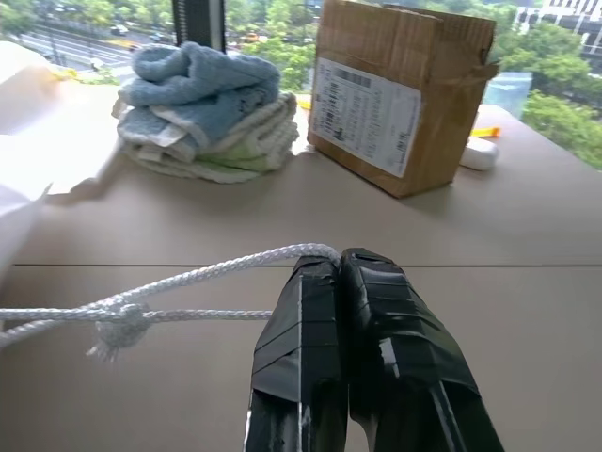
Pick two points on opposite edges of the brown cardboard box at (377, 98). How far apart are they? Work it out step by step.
Physical span: about 14.4 cm
Opposite edges: (314, 91), (476, 110)
Span in pixels = sqrt((476 - 314)^2 + (110 - 91)^2) = 163 px
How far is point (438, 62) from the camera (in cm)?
27.2
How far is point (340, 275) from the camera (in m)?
0.084
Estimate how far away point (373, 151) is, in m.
0.318
